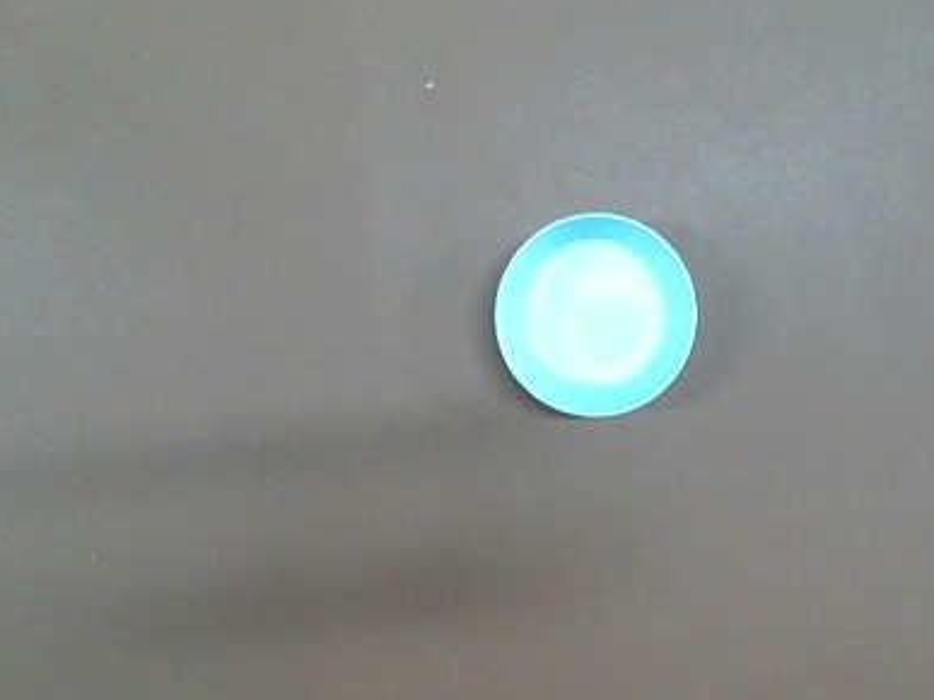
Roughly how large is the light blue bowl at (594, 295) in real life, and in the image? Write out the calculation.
Actual size ≈ 12.3 cm
Edges: (596, 213), (596, 416)
Size in pixels = 416 − 213 = 203 px
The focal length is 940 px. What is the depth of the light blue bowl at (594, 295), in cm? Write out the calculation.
Depth = focal length × actual size ÷ size in pixels = 940 × 12.3 ÷ 203 = 57.0 cm
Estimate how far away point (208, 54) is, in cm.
57.4
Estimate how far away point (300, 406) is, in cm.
61.2
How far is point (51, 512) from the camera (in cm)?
62.6
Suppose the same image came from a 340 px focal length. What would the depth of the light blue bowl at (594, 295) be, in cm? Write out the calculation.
Depth = focal length × actual size ÷ size in pixels = 340 × 12.3 ÷ 203 = 20.6 cm
